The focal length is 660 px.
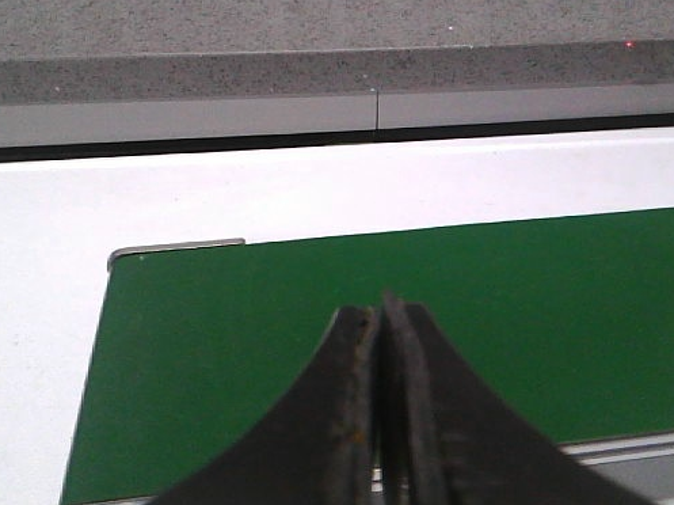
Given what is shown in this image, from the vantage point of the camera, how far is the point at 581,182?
55.1cm

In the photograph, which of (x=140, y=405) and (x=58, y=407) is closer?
(x=140, y=405)

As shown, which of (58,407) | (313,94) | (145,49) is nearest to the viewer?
(58,407)

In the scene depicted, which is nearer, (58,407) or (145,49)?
(58,407)

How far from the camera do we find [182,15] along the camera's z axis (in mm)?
566

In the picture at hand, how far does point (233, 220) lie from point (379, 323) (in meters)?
0.425

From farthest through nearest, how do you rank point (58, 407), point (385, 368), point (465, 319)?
point (58, 407) > point (465, 319) > point (385, 368)

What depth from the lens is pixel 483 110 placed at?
589 millimetres

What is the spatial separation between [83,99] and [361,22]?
23.8 cm

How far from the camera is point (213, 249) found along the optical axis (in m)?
0.408

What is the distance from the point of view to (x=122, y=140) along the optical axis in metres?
0.589

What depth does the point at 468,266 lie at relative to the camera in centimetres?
39.3

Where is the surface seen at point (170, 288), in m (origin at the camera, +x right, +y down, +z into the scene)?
(-0.094, 0.020, 0.387)

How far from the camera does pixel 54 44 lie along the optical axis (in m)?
0.534

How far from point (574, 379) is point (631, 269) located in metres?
0.091

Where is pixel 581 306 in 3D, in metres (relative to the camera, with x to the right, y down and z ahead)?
(0.137, 0.030, 0.370)

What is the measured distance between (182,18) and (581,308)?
405 millimetres

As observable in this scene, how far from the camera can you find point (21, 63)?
520mm

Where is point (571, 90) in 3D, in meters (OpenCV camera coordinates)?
(0.210, -0.145, 0.578)

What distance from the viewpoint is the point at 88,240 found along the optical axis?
1.685 feet

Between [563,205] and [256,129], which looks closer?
[563,205]

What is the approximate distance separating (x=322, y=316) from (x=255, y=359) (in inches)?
1.69

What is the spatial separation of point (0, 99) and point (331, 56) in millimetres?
266
